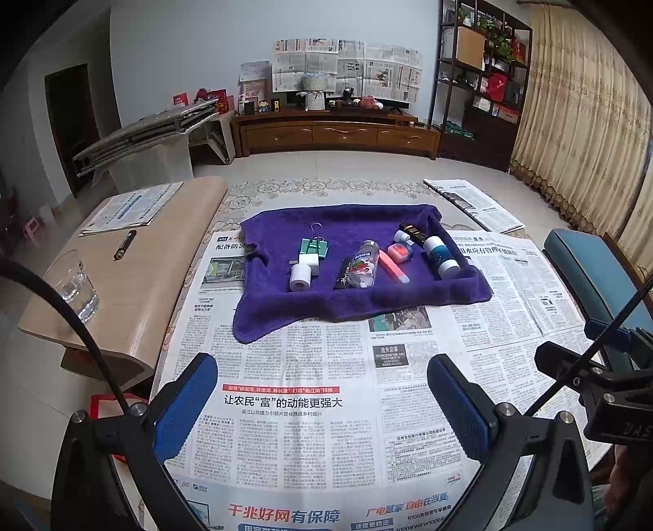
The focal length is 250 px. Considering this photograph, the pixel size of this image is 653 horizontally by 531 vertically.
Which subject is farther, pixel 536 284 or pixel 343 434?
pixel 536 284

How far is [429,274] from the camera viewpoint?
1.252 ft

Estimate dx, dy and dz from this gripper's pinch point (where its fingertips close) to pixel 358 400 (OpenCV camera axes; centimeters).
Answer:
(4.1, 9.5, 12.5)

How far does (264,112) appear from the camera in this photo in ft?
5.632

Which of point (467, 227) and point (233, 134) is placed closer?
point (467, 227)

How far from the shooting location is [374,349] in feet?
0.986

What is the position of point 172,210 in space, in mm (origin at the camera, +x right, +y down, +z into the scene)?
(-318, -156, 448)

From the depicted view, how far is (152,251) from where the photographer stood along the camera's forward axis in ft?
1.181

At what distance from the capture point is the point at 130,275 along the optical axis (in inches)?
12.56

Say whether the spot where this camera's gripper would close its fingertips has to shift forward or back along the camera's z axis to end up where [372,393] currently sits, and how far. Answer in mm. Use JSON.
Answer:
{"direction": "forward", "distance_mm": 130}

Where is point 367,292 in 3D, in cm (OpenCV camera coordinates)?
(5.8, 1.1, 31.5)

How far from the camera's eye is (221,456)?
206 millimetres

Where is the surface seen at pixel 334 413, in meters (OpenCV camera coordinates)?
(0.012, 0.140, 0.246)

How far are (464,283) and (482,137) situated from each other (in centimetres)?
260.8

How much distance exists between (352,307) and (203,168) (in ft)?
6.939

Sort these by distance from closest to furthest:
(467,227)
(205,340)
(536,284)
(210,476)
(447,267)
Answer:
(210,476) → (205,340) → (447,267) → (536,284) → (467,227)

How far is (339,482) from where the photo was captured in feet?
0.635

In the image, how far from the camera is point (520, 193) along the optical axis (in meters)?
1.775

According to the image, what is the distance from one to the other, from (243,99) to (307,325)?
7.544 ft

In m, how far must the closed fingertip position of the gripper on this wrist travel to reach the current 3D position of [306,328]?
0.193

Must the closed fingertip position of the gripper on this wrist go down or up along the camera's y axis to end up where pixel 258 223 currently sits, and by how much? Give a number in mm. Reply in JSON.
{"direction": "up", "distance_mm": 140}

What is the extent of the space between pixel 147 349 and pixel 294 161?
188.4 centimetres

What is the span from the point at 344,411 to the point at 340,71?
234.9 cm

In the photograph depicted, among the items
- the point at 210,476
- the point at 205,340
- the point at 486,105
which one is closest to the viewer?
the point at 210,476

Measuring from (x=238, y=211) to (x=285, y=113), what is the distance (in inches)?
67.88

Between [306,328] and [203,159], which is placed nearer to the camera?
[306,328]

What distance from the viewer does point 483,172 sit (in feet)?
6.586
